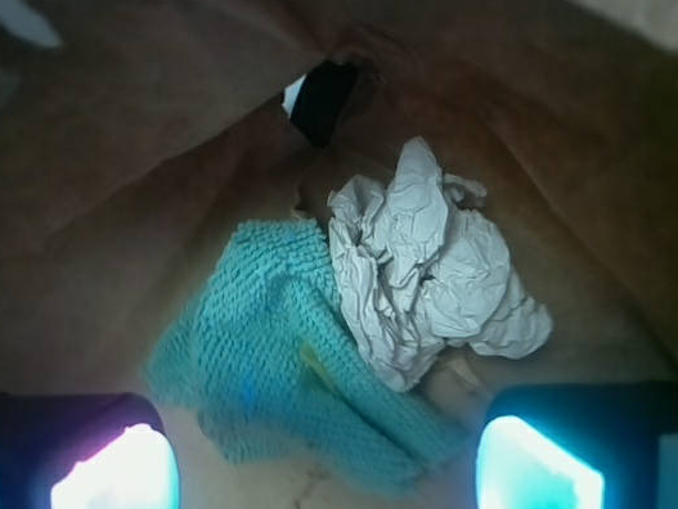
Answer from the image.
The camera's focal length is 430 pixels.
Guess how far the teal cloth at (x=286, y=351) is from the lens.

11.7 cm

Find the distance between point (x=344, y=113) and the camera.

14.4 cm

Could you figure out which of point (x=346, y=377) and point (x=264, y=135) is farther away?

Point (x=264, y=135)

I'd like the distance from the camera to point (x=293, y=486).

12.8 cm

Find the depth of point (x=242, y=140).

14.1 cm

